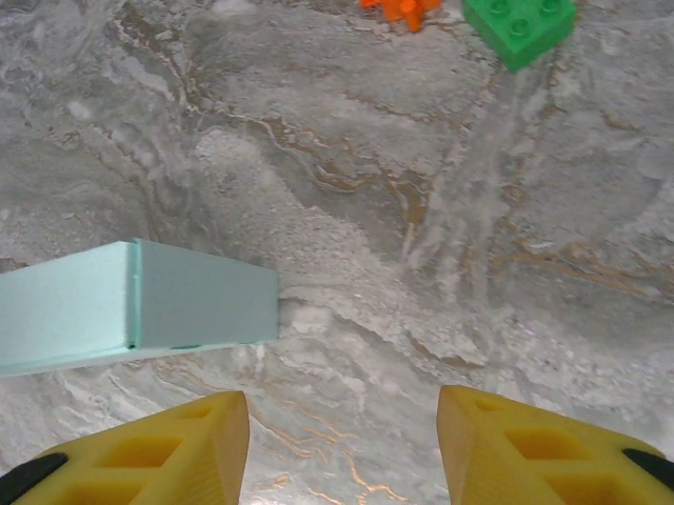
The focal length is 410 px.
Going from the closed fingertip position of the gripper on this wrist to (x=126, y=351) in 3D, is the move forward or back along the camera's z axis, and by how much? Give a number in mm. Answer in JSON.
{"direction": "forward", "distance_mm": 52}

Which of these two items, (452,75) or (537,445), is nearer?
(537,445)

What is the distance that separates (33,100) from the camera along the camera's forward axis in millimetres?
362

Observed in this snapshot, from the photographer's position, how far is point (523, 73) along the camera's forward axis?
0.208 metres

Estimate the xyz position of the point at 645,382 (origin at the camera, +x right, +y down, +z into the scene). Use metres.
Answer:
(0.128, 0.054, 0.171)

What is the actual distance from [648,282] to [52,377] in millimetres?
376

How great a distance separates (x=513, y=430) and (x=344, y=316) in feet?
0.513

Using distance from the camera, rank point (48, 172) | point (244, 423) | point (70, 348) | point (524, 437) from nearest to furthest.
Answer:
point (524, 437)
point (244, 423)
point (70, 348)
point (48, 172)

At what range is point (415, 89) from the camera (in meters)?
0.229

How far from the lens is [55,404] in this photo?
29.6 cm

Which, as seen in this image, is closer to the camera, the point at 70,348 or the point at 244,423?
the point at 244,423

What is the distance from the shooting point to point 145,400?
0.266 metres

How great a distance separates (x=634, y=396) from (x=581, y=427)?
0.134m

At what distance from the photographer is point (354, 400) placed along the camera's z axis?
0.215 meters

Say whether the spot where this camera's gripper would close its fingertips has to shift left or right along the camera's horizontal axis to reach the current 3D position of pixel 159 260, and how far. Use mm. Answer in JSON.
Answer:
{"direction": "left", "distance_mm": 71}

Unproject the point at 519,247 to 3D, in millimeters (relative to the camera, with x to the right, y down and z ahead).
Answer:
(87, -3, 197)

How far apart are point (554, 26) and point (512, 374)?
6.41 inches

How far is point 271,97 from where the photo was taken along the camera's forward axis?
0.872ft

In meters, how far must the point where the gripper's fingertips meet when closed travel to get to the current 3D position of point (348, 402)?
0.131

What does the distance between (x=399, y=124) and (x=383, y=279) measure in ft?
0.285

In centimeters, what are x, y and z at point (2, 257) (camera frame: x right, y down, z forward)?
(-28.5, 0.4, 34.5)

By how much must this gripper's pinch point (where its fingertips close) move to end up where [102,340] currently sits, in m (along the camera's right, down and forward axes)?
(-0.086, -0.004, 0.054)

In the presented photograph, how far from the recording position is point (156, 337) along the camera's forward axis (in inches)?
6.02

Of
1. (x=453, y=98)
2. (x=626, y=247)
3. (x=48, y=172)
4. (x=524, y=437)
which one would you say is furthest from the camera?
(x=48, y=172)

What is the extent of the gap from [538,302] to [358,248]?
94 millimetres

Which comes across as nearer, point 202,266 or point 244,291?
point 202,266

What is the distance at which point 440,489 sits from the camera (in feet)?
0.633
